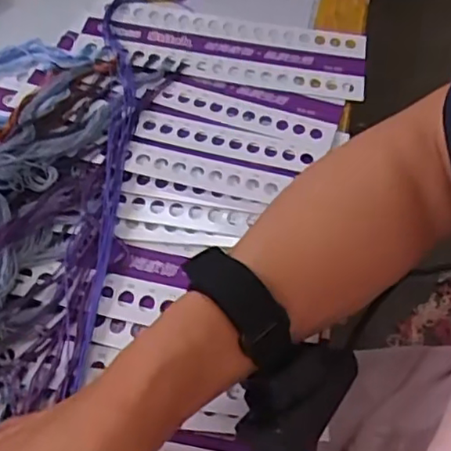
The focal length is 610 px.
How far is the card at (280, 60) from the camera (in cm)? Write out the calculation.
Endpoints: (119, 37), (365, 83)
Real span ~ 21.6 cm
Span in the image = sqrt((365 - 119)**2 + (83 - 37)**2) = 250 px
Depth = focal length * real span / span in the image = 610 * 21.6 / 250 = 52.7 cm
